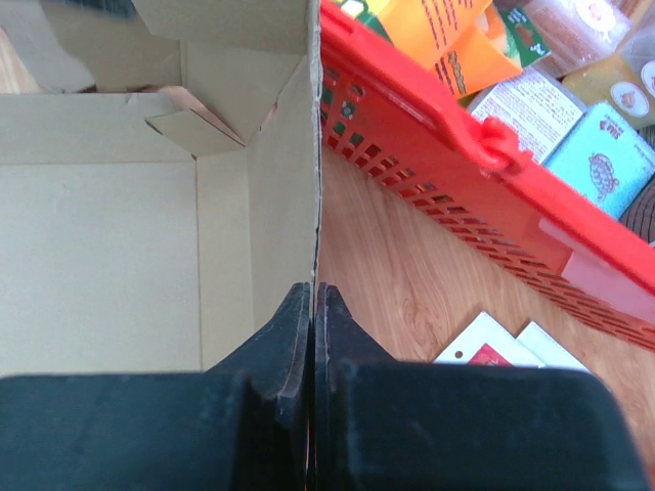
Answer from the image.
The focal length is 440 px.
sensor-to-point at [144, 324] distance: 37 centimeters
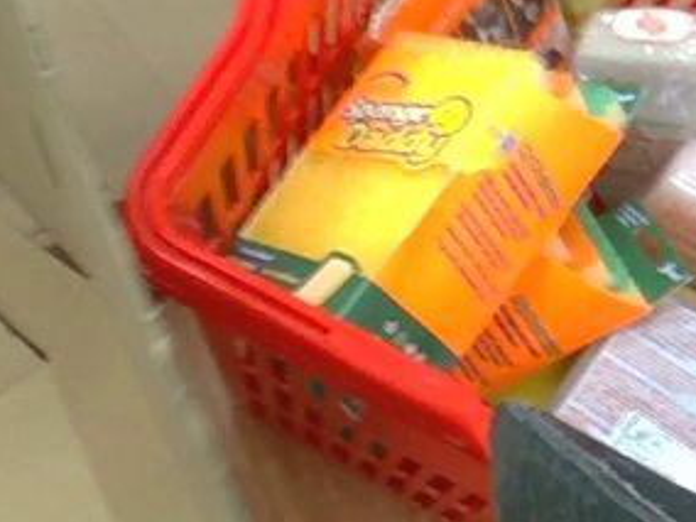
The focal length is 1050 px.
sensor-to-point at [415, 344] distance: 38 centimeters
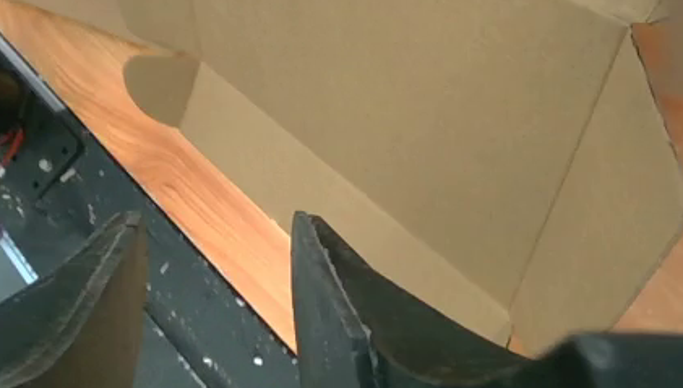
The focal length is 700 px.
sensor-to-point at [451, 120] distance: 33 centimeters
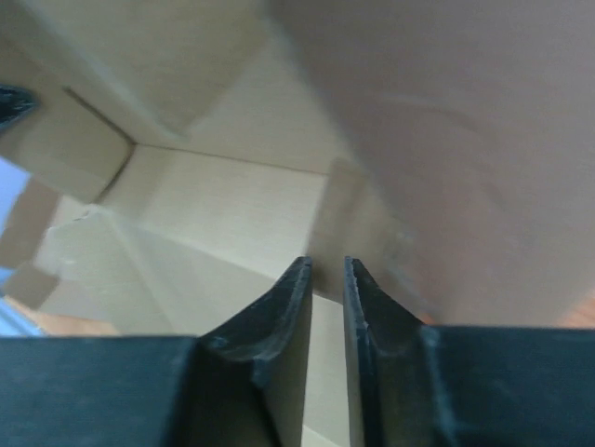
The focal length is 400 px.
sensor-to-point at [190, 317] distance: 34 centimeters
